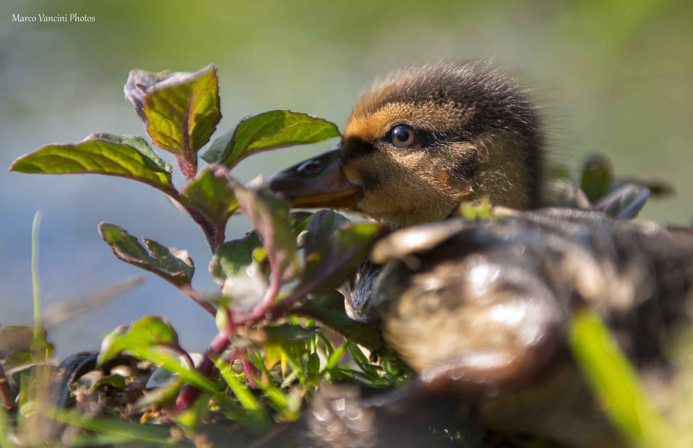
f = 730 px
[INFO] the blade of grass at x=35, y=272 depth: 4.9 inches
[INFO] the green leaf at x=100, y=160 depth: 5.0 inches
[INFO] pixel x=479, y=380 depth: 3.9 inches
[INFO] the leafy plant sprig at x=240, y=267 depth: 4.8 inches
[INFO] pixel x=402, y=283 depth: 4.5 inches
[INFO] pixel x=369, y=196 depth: 7.3 inches
